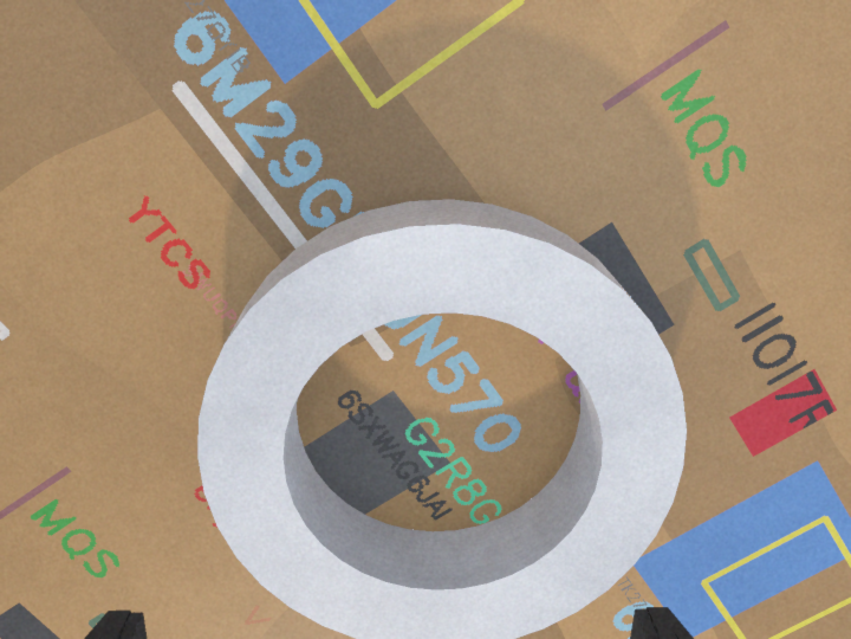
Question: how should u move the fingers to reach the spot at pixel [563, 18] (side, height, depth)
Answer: Right by 1.5 in; up by 3.6 in; forward by 3.3 in

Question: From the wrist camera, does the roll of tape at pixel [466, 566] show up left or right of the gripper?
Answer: Right

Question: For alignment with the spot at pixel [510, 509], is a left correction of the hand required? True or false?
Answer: False

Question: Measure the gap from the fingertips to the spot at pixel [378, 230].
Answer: Approx. 3.1 in

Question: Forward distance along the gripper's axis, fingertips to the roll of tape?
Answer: Approx. 2.6 in

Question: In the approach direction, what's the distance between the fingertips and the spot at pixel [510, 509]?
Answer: Approx. 3.2 in

